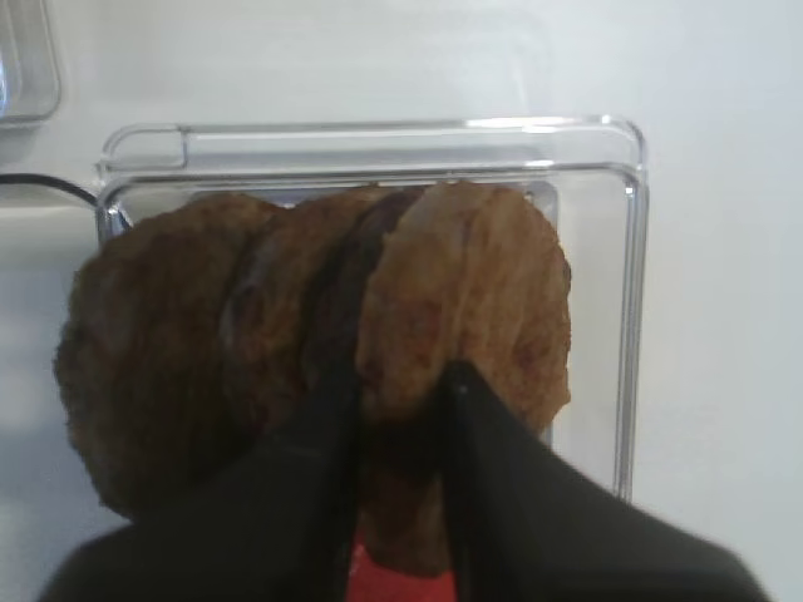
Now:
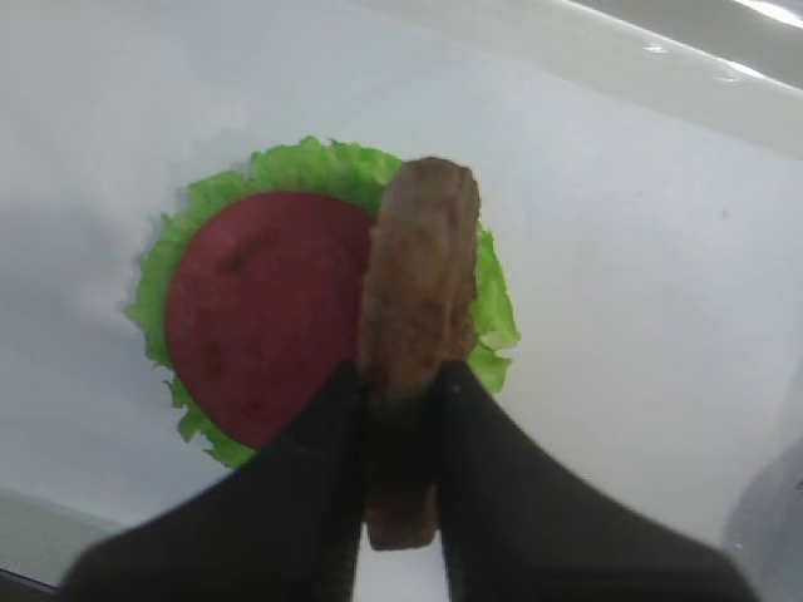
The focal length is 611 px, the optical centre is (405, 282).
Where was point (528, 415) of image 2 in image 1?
out of view
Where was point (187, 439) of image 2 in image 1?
out of view
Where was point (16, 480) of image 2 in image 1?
out of view
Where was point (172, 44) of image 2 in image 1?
out of view
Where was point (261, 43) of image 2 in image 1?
out of view
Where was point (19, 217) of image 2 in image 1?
out of view
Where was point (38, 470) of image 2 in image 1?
out of view
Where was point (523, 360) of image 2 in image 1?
out of view
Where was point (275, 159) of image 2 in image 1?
out of view
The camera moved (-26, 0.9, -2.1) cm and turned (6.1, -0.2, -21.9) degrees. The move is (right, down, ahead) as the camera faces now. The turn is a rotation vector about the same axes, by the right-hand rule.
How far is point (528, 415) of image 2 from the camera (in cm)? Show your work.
In image 1: out of view, so can't triangulate
Depth ≈ 22.4 cm
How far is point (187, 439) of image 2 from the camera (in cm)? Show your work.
In image 1: out of view, so can't triangulate
Depth ≈ 20.2 cm
